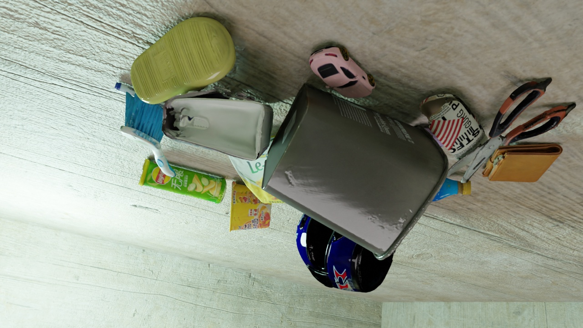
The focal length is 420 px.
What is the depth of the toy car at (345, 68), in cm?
60.9
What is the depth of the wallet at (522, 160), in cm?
79.3
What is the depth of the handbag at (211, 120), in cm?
65.7
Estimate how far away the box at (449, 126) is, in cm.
68.2
